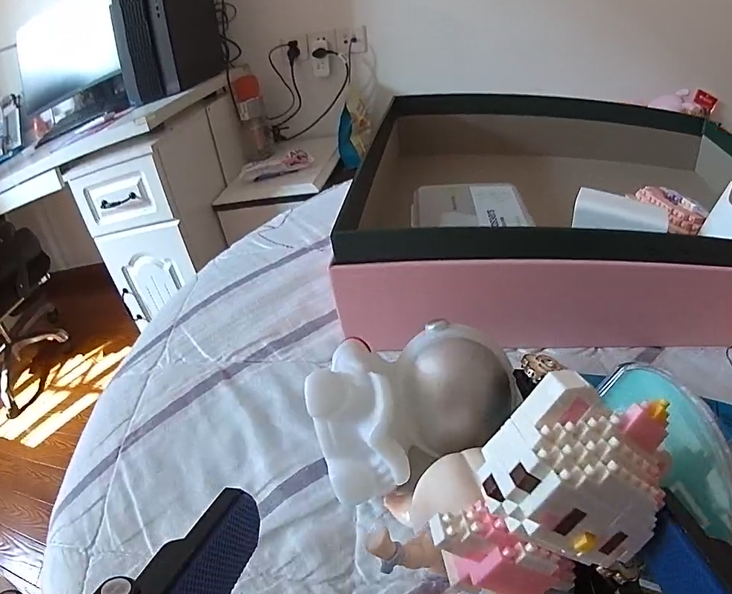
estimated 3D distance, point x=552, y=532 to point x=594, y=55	1398 millimeters.
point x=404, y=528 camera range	133 millimeters.
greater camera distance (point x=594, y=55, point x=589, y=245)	Point x=594, y=55.
